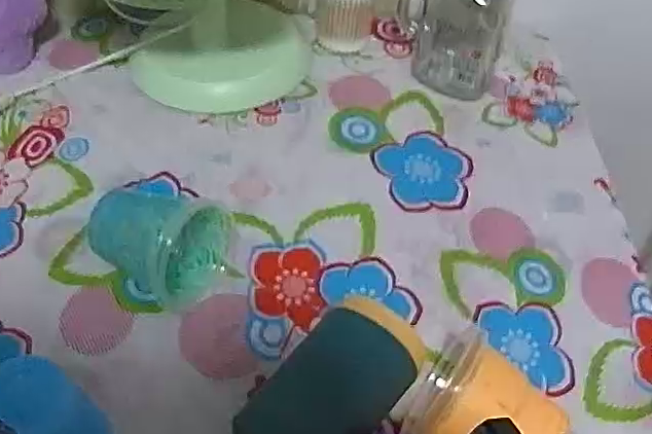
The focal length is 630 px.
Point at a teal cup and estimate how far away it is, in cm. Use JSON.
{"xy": [169, 245], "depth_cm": 37.7}
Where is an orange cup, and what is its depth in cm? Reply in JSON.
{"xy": [471, 389], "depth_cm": 31.2}
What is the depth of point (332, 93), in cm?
56.0
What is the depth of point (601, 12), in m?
0.603
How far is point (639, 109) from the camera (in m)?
0.699
